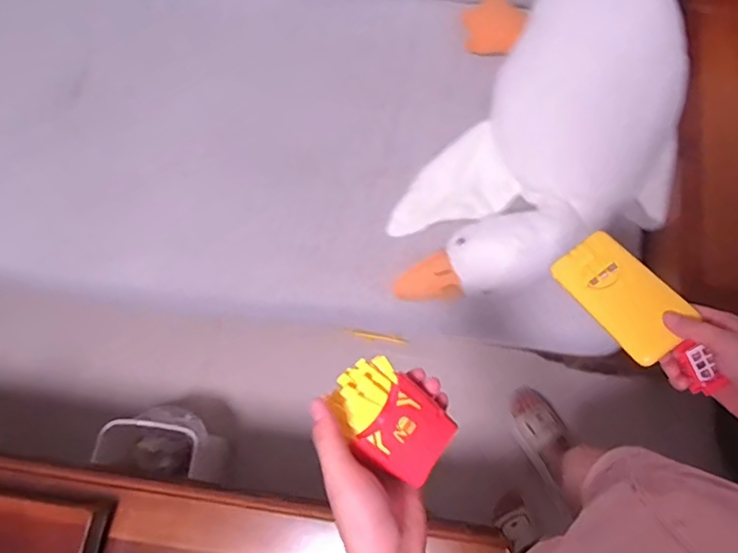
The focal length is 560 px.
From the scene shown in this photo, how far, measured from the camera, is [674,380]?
0.470 meters

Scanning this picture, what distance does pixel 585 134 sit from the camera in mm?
884

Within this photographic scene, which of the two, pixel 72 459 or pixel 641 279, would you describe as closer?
pixel 641 279

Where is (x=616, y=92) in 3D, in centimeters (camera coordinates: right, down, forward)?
(40.0, -29.5, 85.1)

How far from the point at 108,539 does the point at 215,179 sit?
1.985 feet

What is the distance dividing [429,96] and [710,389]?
82.1 cm

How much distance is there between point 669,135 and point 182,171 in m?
0.861

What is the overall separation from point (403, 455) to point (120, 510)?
683 millimetres

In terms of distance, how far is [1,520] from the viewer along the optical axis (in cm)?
85.8

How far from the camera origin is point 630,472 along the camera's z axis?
0.548m

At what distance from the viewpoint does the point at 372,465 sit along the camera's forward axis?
40.7cm

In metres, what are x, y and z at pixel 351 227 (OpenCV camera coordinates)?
(-0.025, -0.095, 1.093)

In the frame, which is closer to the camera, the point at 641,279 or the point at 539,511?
the point at 641,279

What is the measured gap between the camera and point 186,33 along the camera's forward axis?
1.140 meters

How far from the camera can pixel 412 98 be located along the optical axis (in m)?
1.113

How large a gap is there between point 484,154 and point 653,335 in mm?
608

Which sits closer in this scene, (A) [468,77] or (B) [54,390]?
(A) [468,77]

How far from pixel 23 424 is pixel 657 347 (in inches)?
56.06

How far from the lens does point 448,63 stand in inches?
44.11

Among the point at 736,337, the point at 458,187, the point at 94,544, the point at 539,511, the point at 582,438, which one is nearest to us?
the point at 736,337

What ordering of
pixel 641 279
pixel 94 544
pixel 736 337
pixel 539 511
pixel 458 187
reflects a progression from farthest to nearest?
pixel 539 511
pixel 458 187
pixel 94 544
pixel 641 279
pixel 736 337

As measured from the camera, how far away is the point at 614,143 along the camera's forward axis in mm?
872

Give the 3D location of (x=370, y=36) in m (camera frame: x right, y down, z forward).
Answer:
(0.011, -0.476, 1.126)
